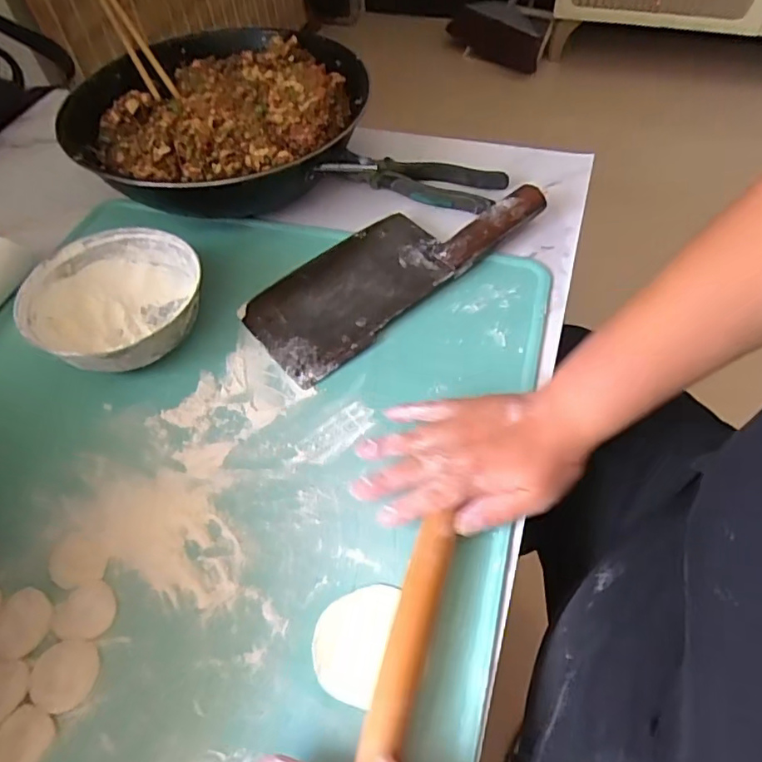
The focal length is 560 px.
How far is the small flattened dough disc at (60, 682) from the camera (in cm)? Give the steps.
Endpoints: (63, 641), (63, 713)
Real size ≈ 4.4 cm
Size in the image = 713 − 641 = 72 px
Depth = focal length × real size ÷ size in the image = 560 × 4.4 ÷ 72 = 34.2 cm
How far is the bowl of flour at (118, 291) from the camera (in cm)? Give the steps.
Endpoints: (14, 301), (199, 301)
Real size ≈ 16.0 cm
Size in the image = 199 − 14 = 185 px
Depth = focal length × real size ÷ size in the image = 560 × 16.0 ÷ 185 = 48.4 cm
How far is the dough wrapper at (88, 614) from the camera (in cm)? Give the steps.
Endpoints: (54, 611), (116, 611)
Real size ≈ 4.1 cm
Size in the image = 116 − 54 = 62 px
Depth = focal length × real size ÷ size in the image = 560 × 4.1 ÷ 62 = 37.0 cm
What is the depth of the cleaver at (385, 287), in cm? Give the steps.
Endpoints: (279, 365), (534, 185)
Real size ≈ 28.8 cm
Size in the image = √((534 − 279)² + (365 − 185)²) = 312 px
Depth = focal length × real size ÷ size in the image = 560 × 28.8 ÷ 312 = 51.7 cm
